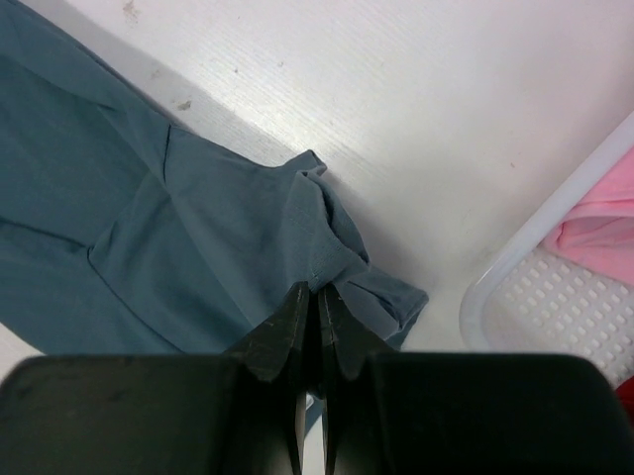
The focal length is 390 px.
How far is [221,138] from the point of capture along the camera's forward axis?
0.34 m

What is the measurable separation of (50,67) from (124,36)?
0.07 m

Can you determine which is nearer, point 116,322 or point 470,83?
point 470,83

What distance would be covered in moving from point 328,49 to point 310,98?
0.139 feet

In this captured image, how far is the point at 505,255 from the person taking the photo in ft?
0.76

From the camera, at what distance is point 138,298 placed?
0.35 metres

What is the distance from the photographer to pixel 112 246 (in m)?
0.35

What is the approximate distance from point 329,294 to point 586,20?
1.106 feet

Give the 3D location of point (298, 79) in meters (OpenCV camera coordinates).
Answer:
(-0.013, -0.133, 0.330)

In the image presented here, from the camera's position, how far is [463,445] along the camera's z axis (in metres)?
0.03

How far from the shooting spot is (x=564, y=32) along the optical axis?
0.31 meters

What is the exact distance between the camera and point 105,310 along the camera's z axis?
35.9 centimetres

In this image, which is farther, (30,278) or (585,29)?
(30,278)

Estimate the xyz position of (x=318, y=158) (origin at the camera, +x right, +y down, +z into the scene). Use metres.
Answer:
(0.004, -0.065, 0.332)

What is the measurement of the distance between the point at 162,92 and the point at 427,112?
229mm

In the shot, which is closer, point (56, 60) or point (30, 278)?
point (56, 60)

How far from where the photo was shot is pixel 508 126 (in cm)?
32.0

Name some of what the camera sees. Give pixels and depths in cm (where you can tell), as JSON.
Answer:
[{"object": "pale pink t-shirt", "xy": [599, 223]}, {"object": "white basket", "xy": [515, 287], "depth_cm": 32.8}]
